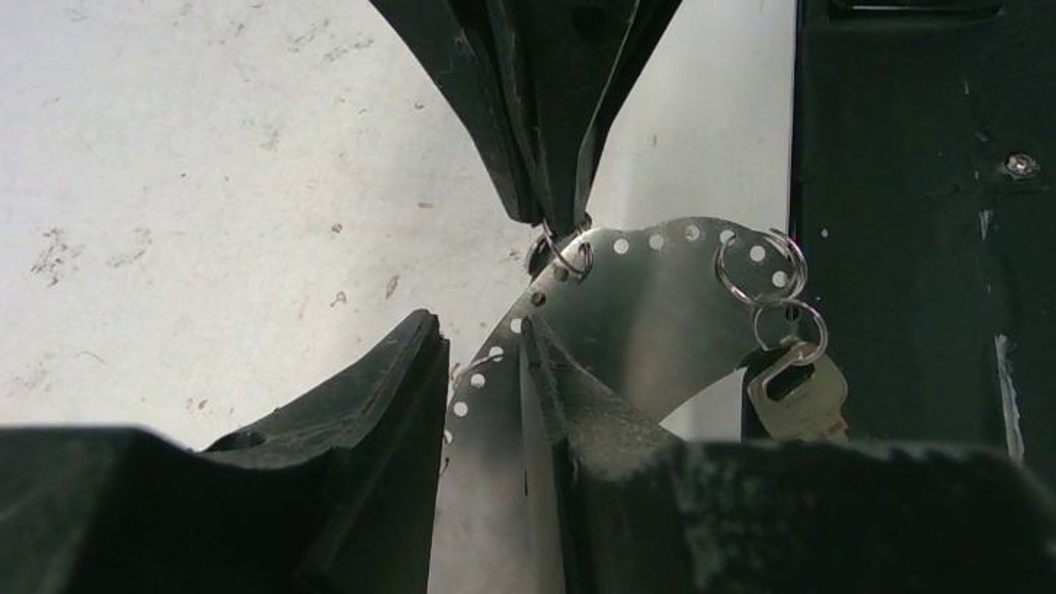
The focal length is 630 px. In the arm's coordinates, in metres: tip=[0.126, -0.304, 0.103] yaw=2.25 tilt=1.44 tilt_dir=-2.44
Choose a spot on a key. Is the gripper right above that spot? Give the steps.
Key: at (796, 398)
Where the gripper would land: (497, 359)
Gap right in the image ≈ 0.076 m
Gap up in the image ≈ -0.010 m
Image right, in the arm's axes = (cos(yaw), sin(yaw)) = (cos(2.25), sin(2.25)) = (-0.628, 0.778)
Image up, in the arm's axes = (-sin(yaw), cos(yaw)) = (-0.778, -0.628)
Move = gap right · image right + gap up · image up = 0.076 · (-0.628, 0.778) + (-0.010) · (-0.778, -0.628) = (-0.040, 0.065) m
Goal = tip + move = (0.126, -0.304) + (-0.040, 0.065) = (0.086, -0.239) m
Length of the move = √((-0.040)² + 0.065²) = 0.076 m
Lined up (within 0.02 m)? 0.076 ≥ 0.02, so no
